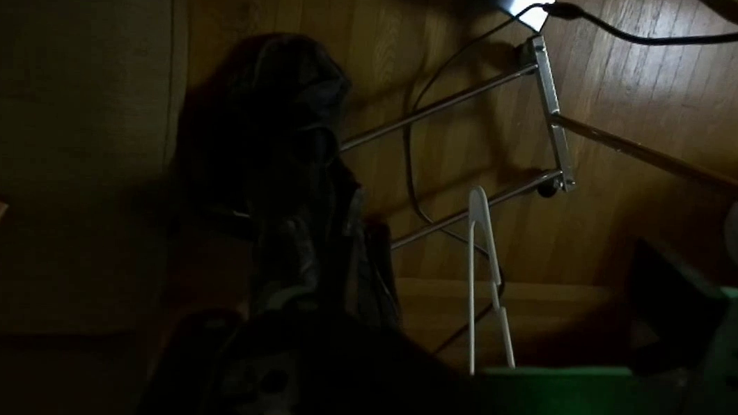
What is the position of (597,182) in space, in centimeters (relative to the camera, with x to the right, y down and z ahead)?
(59.5, -6.6, 129.7)

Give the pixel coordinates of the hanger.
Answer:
(492, 259)

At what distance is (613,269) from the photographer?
1401 mm

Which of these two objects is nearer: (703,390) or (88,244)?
(703,390)

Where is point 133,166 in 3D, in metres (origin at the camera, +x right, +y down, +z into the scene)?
(-0.283, -0.049, 0.630)

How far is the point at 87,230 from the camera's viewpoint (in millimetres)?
639

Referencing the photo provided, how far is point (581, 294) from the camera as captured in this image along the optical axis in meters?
1.41

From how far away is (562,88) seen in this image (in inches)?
47.01

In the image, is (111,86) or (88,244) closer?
(111,86)

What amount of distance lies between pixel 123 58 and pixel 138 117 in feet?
0.22

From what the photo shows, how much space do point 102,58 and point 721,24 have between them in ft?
4.45

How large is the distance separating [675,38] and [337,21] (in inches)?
31.75

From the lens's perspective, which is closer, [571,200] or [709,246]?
[571,200]

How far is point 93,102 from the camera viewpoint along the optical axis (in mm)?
584

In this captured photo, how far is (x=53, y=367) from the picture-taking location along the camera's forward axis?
2.330ft

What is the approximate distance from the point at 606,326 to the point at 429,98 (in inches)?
34.71

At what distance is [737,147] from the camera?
1.35 meters

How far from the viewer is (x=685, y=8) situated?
1.18 meters
